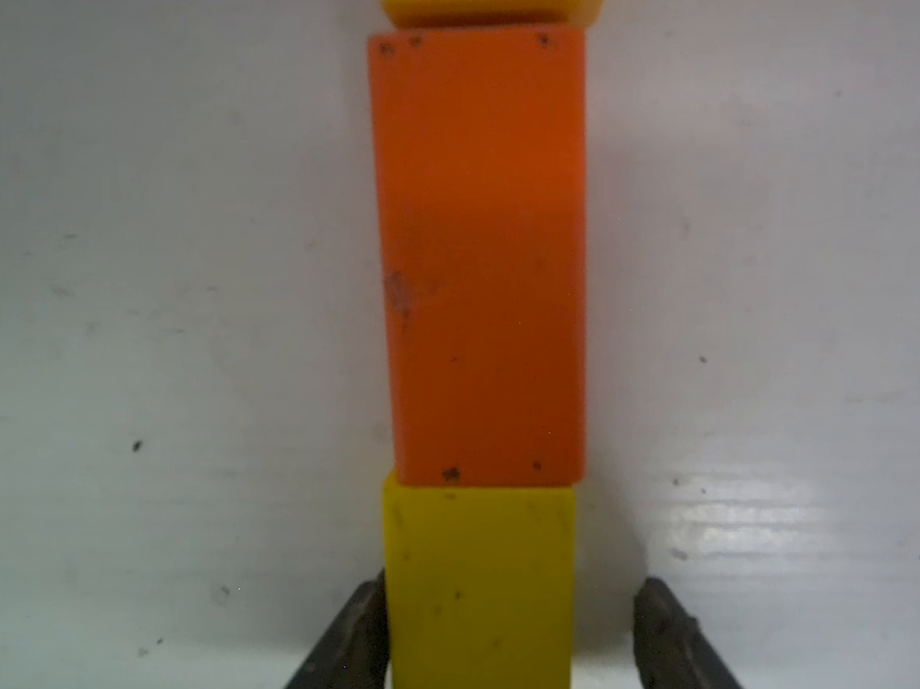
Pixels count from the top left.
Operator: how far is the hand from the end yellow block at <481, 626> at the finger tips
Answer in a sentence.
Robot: Measured at the fingertips, my distance to the end yellow block at <481, 626> is 1.2cm.
